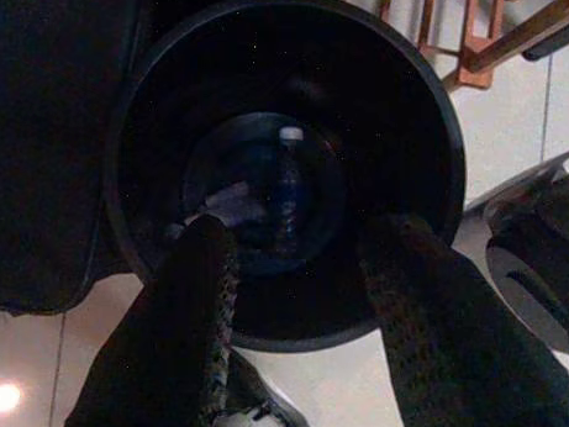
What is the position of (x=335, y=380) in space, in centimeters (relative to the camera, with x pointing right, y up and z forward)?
(6.2, -20.6, 62.6)

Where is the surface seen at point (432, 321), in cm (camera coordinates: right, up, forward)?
(2.0, -1.5, 7.0)

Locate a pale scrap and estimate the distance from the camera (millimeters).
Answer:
(228, 203), 583 millimeters

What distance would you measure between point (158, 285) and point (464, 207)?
330mm

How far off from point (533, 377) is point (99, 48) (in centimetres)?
31.9

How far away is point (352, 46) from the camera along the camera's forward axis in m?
0.38

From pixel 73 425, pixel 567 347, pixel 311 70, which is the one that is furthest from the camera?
pixel 311 70

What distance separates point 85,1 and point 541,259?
30.5 cm

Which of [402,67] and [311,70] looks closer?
[402,67]

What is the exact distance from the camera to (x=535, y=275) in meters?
0.26

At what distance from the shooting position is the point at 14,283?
30.3cm

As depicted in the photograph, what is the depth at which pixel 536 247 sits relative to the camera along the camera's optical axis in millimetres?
254

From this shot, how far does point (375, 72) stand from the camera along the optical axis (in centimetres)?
39.4

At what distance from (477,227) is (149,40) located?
0.25 m

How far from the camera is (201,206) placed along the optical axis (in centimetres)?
57.8

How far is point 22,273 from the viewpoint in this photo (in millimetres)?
304

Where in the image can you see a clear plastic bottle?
(289, 194)

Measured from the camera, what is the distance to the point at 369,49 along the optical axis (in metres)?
0.37

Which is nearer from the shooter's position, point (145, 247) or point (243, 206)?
point (145, 247)

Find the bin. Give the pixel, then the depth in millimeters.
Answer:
(440, 125), 360 millimeters
